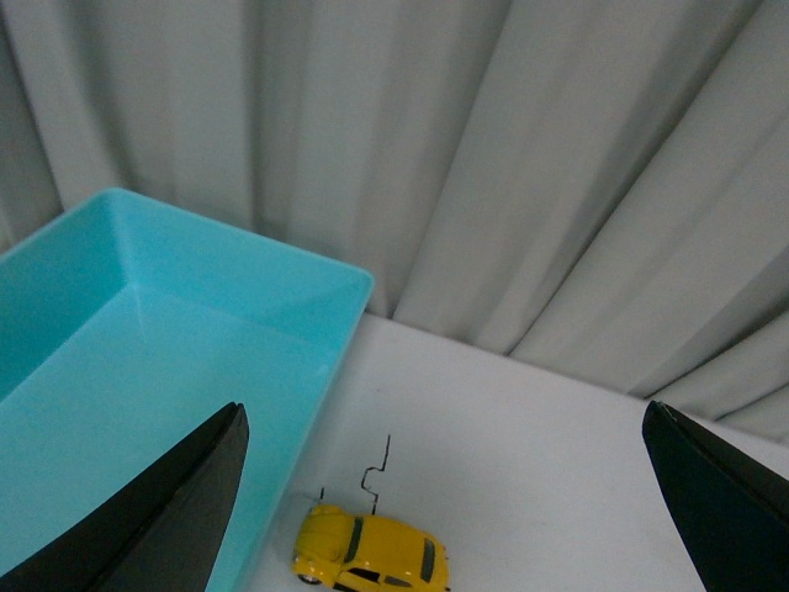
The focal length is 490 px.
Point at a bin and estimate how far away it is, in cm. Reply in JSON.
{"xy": [248, 241], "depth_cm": 40.2}
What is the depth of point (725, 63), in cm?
28.5
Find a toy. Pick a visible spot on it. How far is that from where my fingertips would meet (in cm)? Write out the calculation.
Where the fingertips would meet: pixel (437, 407), depth ≈ 10.2 cm
Toy: pixel (372, 556), depth ≈ 30.8 cm
Ahead = object depth - fingertip depth = 30.8 - 10.2 = 20.6 cm
Right of the fingertips ≈ -2.2 cm
Down from the fingertips ≈ 13.8 cm
Total distance = √(ahead² + right² + down²) = √(20.6² + (-2.2)² + 13.8²) = 24.9 cm
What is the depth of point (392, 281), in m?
0.469
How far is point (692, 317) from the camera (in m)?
0.411
